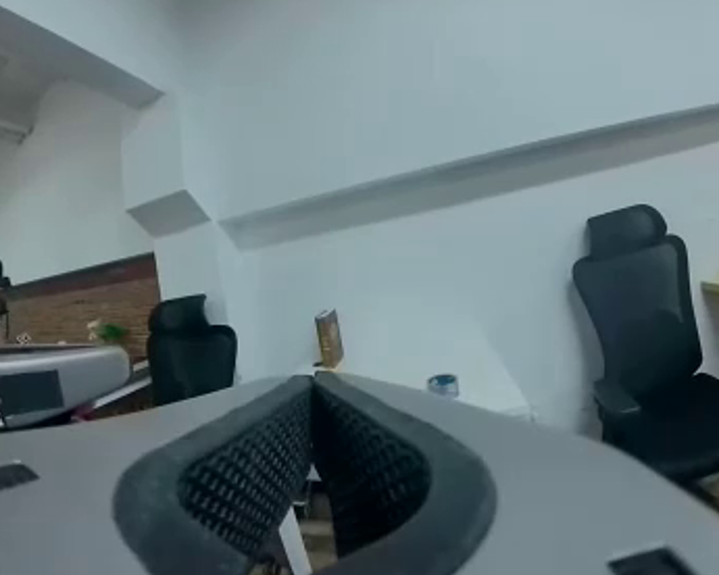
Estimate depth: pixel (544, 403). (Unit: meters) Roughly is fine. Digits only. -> 1.3
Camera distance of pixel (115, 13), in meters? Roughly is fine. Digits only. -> 0.8
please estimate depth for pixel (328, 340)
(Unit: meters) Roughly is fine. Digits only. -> 1.3
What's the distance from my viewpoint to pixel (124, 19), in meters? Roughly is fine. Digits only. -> 0.8
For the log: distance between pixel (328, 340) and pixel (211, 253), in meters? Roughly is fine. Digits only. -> 0.6
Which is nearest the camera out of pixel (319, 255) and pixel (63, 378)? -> pixel (63, 378)
